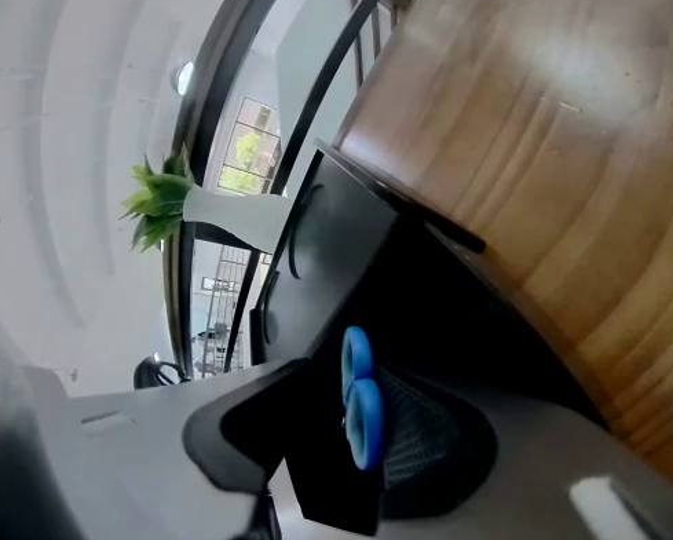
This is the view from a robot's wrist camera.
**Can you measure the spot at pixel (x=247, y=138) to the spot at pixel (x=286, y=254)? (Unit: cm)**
708.9 centimeters

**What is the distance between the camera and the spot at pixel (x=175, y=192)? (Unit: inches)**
9.6 inches

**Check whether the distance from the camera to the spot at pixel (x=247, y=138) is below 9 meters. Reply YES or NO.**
YES

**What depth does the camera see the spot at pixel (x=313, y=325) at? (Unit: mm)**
142 millimeters

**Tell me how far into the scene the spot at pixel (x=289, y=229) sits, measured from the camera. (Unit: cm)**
21.8 centimeters

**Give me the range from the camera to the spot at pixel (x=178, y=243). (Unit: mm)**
455 millimeters

